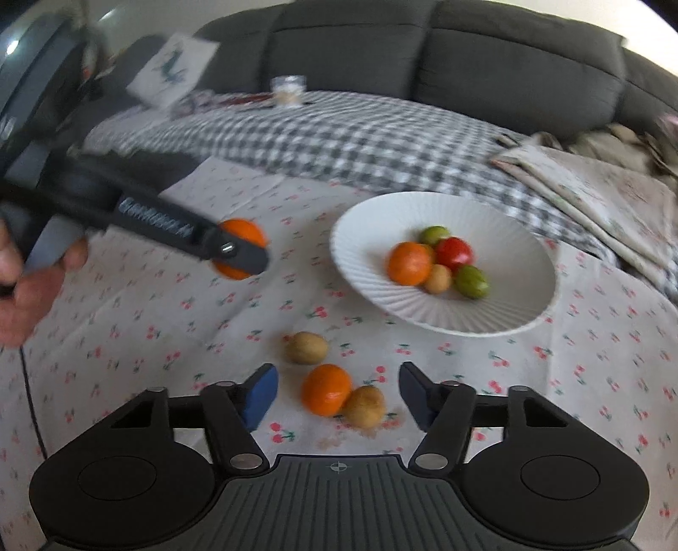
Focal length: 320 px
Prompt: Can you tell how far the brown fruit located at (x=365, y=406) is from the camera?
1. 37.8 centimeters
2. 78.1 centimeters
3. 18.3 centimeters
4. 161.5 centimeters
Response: 3.

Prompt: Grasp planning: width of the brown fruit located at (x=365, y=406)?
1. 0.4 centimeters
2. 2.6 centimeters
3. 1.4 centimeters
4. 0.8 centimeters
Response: 2.

